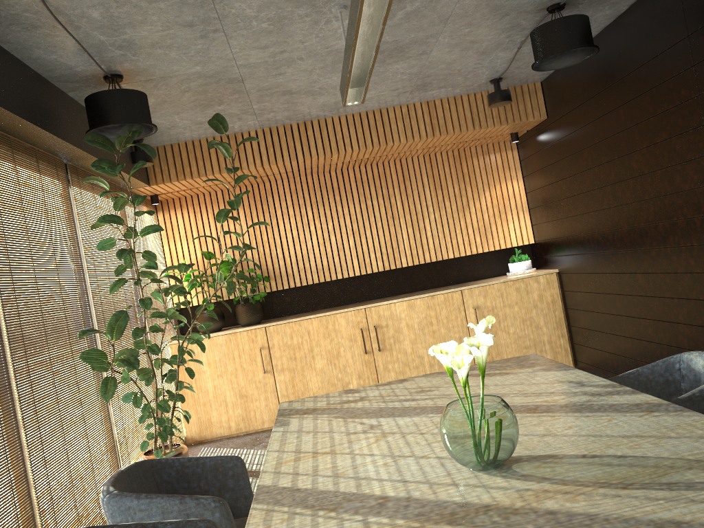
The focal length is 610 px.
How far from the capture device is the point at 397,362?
7495 mm

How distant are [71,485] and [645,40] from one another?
5.52 m

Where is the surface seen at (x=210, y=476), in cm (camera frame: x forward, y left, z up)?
(339, 79, -118)

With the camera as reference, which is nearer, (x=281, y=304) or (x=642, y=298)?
(x=642, y=298)

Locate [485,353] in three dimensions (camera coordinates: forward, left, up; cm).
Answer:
(226, -50, -33)

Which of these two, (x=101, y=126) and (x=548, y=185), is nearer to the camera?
(x=101, y=126)

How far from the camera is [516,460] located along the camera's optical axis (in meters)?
2.29

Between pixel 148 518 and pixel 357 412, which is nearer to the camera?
pixel 148 518

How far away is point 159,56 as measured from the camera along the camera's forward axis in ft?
14.4

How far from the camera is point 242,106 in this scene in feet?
19.5

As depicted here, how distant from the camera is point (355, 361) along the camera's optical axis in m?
7.47

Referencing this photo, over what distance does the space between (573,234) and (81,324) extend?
5.23 m

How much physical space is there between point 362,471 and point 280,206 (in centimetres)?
587

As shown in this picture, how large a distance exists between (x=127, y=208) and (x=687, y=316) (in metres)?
5.60

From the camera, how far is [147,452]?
5654mm

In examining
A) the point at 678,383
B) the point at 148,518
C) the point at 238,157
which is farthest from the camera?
the point at 238,157

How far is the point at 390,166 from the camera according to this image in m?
8.17

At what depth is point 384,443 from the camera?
281 cm

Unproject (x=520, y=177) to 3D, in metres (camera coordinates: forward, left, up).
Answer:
(8.24, -2.27, 1.18)

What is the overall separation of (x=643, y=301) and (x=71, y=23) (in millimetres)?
5221

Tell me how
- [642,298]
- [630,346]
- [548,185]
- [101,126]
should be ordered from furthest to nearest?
[548,185] > [630,346] > [642,298] > [101,126]

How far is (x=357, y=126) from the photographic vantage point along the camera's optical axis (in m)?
6.99

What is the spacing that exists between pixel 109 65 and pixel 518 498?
3968 mm
